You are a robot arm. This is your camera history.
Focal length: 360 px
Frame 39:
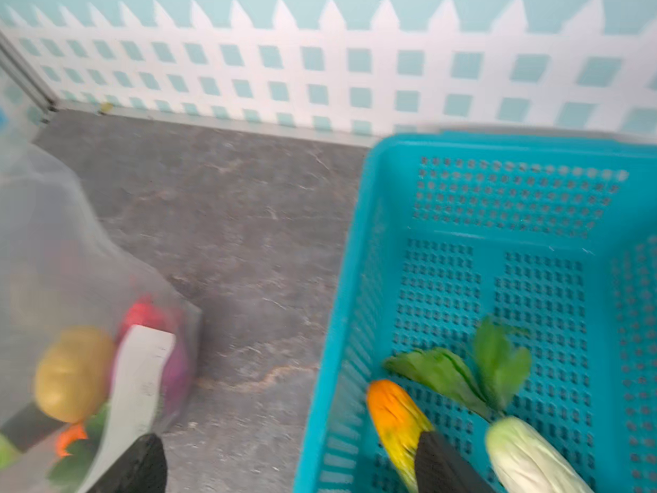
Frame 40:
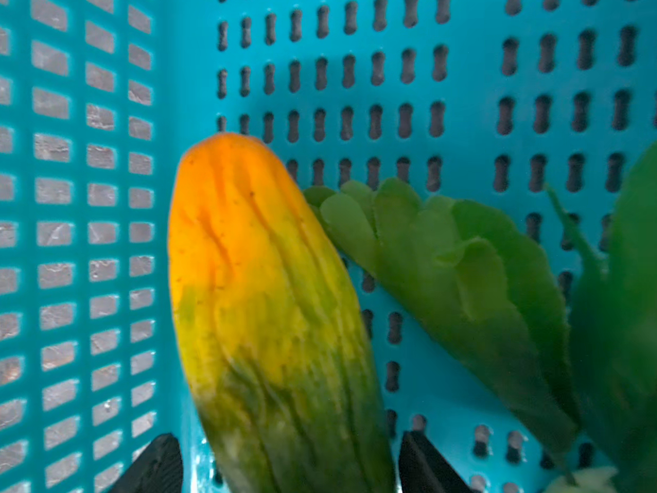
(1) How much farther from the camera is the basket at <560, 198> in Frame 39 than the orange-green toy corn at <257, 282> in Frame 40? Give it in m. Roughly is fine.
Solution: 0.25
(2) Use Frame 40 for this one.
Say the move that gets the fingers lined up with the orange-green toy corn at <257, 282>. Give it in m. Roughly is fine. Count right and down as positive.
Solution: [-0.01, -0.05]
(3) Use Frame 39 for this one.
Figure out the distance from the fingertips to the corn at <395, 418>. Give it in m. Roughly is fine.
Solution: 0.23
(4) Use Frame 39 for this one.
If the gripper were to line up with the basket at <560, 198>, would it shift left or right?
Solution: right
